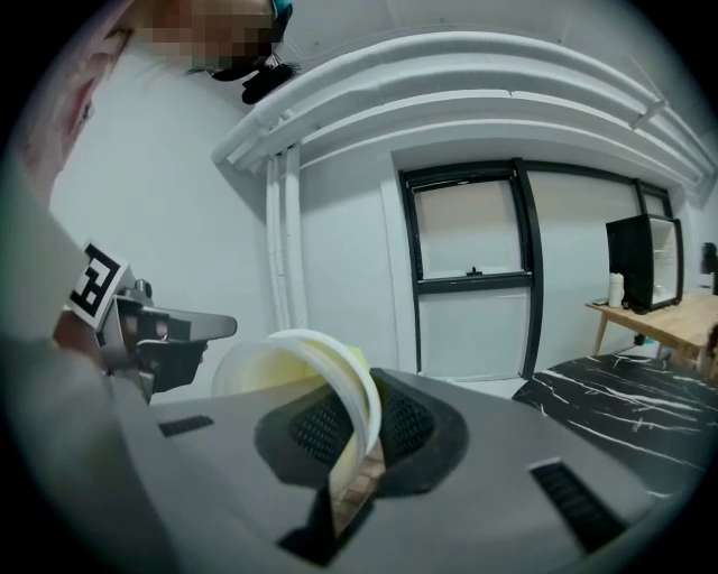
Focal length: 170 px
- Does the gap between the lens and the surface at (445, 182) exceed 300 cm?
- No.
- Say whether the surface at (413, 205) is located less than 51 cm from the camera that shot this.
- No.
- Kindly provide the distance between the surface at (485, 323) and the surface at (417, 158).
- Estimated: 128.1 cm.
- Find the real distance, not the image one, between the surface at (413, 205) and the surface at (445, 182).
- roughly 30.3 cm
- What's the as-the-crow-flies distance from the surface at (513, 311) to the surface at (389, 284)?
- It's about 96.6 cm.
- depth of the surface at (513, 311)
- About 100.6 cm.
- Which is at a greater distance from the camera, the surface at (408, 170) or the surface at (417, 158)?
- The farther one is the surface at (408, 170).
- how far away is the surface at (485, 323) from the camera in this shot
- About 109.2 cm from the camera.
